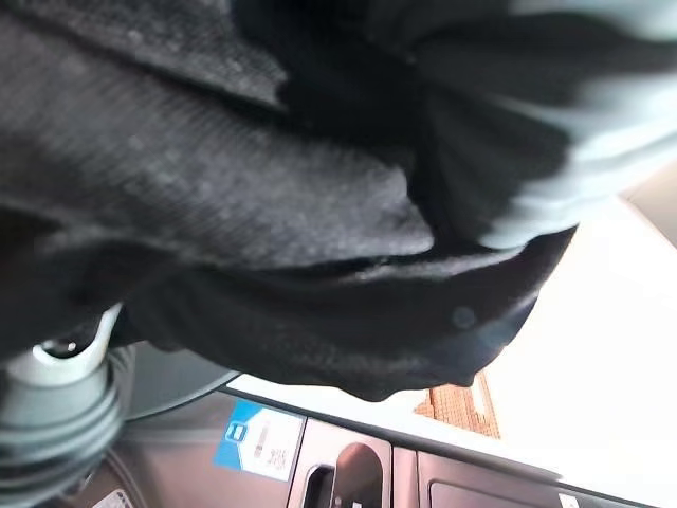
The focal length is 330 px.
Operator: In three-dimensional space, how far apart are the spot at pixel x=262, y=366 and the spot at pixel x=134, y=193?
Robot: 6 cm
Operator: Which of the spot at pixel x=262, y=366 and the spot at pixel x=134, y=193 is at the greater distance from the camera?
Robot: the spot at pixel x=262, y=366
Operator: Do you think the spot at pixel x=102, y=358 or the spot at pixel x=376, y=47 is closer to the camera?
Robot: the spot at pixel x=376, y=47
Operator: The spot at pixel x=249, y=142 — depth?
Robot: 7 cm
